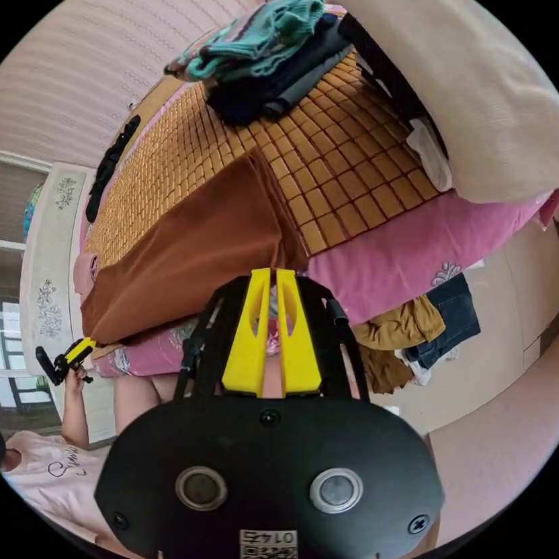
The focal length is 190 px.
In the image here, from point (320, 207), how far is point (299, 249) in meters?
0.055

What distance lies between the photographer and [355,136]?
180 millimetres

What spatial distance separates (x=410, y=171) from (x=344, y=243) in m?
0.114

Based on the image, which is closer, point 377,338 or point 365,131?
point 365,131

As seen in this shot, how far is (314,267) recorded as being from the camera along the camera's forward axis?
0.673 feet

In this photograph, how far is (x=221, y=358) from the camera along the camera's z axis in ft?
0.219

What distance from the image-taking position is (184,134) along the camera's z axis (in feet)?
1.173

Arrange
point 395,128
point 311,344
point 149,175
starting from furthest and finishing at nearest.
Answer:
point 149,175 > point 395,128 > point 311,344

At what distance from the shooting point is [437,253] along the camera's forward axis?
0.503ft

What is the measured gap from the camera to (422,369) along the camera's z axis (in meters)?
0.453

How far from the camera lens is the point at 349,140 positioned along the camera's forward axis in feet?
0.608

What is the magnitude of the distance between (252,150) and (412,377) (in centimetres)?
73.5

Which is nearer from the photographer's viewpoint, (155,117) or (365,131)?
(365,131)

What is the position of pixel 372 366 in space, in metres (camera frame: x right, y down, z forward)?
(0.301, 0.282, 0.532)

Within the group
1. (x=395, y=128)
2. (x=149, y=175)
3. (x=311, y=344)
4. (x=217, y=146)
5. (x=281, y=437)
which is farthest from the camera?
(x=149, y=175)

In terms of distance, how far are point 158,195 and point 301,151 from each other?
366mm

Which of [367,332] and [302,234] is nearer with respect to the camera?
[302,234]

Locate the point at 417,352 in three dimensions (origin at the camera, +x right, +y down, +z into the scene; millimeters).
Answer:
(406, 218, 445)

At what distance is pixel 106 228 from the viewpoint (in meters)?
0.578

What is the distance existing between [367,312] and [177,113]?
74.7cm

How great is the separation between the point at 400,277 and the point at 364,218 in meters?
0.071

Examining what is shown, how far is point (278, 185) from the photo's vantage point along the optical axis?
0.226 meters

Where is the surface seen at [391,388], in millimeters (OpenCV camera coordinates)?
(370, 359, 500)
